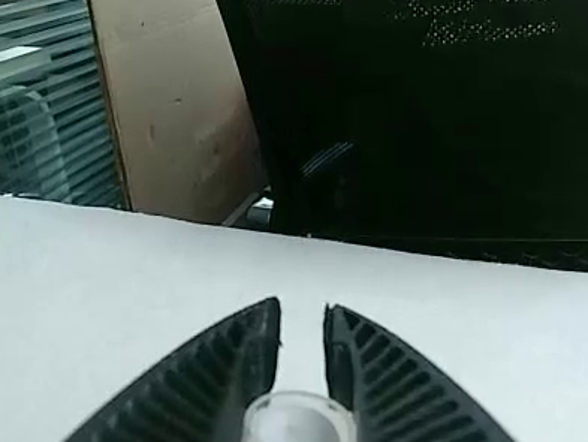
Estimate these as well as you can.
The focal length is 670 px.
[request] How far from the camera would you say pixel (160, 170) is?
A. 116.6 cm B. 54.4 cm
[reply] A
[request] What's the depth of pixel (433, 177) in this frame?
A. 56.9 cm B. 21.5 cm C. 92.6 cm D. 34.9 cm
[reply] A
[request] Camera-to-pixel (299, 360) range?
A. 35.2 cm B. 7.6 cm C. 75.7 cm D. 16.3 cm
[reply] A
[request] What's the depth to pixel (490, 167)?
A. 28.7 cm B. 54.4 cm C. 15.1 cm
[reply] B
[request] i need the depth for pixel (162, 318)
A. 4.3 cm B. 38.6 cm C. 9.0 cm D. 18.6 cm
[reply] B
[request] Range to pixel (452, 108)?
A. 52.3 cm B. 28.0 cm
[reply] A
